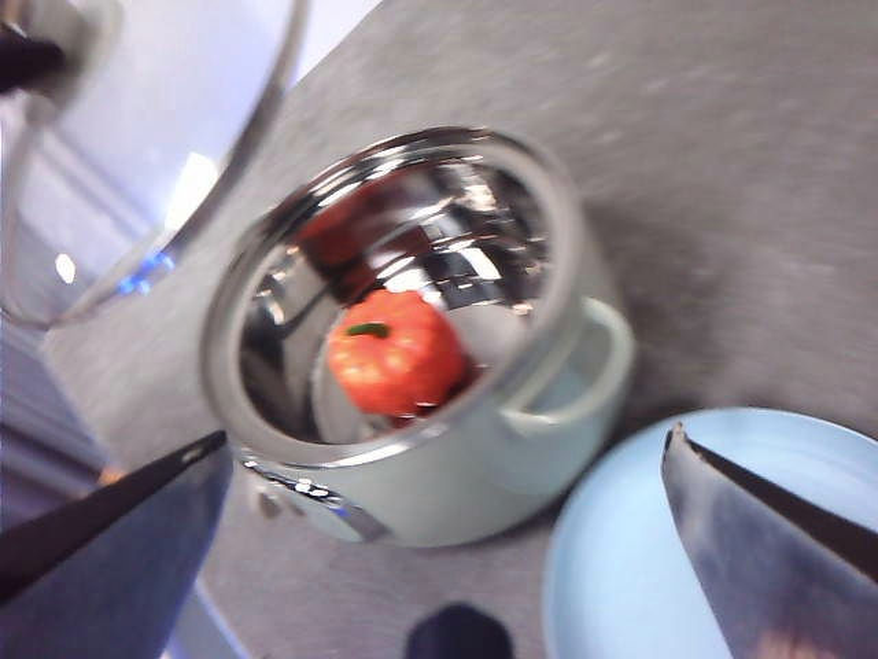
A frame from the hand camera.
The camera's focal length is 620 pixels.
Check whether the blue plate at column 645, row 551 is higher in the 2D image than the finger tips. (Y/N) N
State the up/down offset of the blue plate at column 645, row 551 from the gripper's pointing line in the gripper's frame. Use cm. 15.8 centimetres down
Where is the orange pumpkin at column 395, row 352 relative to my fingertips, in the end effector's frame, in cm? 3.0 centimetres to the left, 6.7 centimetres down, 20.6 centimetres forward
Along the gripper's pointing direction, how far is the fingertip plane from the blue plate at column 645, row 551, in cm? 14.9 centimetres
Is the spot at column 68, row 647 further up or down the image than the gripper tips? down
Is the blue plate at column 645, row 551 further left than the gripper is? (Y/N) N
